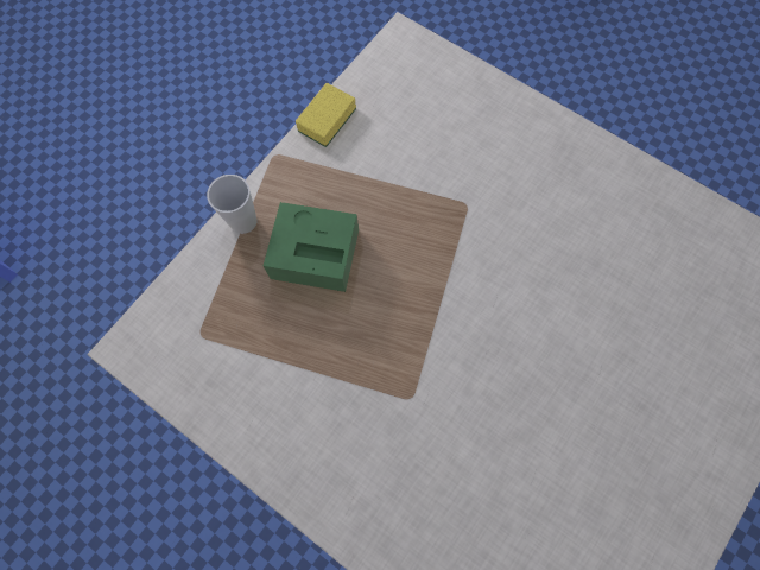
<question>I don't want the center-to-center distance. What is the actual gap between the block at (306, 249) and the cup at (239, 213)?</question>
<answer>approx. 4.7 cm</answer>
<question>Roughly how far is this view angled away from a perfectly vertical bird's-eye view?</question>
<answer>approx. 20 degrees</answer>
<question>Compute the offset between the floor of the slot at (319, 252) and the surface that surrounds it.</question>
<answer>approx. 1.7 cm</answer>
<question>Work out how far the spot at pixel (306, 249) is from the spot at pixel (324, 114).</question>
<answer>approx. 30.2 cm</answer>
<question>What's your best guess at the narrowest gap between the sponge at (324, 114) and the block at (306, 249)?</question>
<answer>approx. 16.9 cm</answer>
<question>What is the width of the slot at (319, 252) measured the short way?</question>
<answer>approx. 2.6 cm</answer>
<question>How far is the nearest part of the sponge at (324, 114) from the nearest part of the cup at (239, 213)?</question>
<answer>approx. 19.1 cm</answer>
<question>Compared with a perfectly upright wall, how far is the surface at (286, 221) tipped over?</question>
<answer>approx. 90 degrees</answer>
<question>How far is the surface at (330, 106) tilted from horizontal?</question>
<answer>approx. 0 degrees</answer>
